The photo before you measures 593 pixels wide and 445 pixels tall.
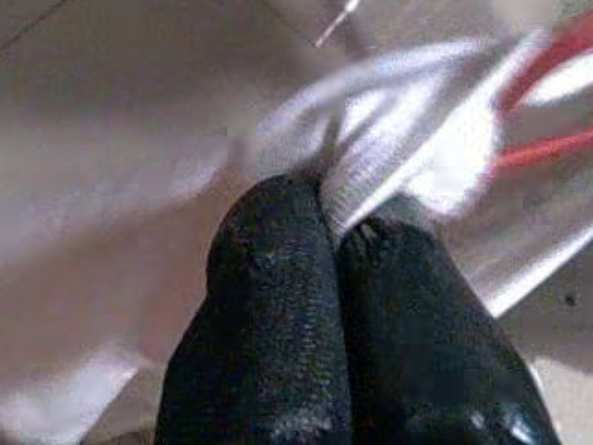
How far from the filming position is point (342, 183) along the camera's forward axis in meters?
0.085

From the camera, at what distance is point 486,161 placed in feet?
0.319

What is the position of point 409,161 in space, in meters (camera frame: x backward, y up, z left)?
(-0.088, 0.007, -0.013)

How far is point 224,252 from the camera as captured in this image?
0.245 feet

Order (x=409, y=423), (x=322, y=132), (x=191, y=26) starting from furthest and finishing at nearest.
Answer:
(x=191, y=26) > (x=322, y=132) > (x=409, y=423)

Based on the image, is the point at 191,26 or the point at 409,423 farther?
the point at 191,26

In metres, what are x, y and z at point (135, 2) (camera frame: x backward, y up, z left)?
(-0.894, 0.268, 0.196)

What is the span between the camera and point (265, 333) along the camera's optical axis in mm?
64

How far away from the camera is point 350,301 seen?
0.240 feet

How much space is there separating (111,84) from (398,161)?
0.807 metres

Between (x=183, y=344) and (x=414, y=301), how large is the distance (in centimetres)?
2.2

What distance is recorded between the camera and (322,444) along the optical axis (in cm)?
5.9

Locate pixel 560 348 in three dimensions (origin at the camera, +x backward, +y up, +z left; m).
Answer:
(-0.341, -0.055, -0.116)

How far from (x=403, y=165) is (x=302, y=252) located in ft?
0.072

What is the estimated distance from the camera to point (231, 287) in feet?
0.229

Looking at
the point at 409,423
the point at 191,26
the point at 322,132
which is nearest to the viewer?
the point at 409,423

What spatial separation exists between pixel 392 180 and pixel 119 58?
2.712ft

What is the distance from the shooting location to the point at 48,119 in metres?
0.808

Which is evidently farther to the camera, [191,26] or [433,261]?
[191,26]

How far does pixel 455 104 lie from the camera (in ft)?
0.307

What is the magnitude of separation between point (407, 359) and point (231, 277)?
0.70 inches

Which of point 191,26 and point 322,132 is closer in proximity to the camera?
point 322,132
